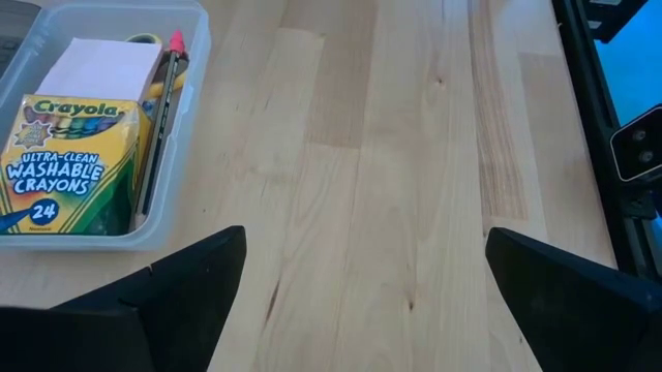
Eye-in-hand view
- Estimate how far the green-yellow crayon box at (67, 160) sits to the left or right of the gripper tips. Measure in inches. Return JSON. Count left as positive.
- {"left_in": 7.1}
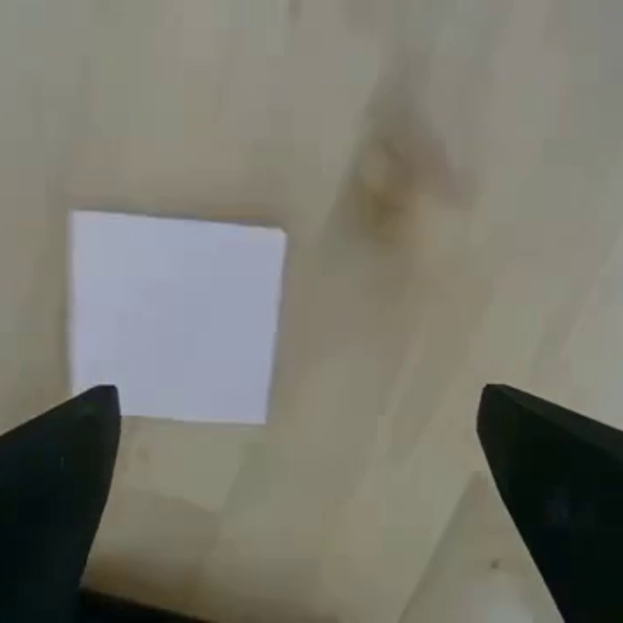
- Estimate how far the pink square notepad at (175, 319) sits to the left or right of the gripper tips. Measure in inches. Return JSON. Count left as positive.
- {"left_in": 1.4}
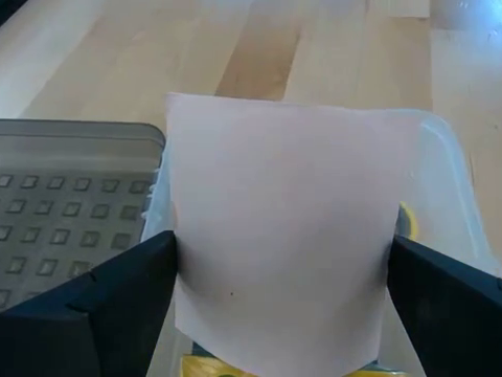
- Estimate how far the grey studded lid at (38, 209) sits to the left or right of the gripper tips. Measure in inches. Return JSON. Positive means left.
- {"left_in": 5.3}
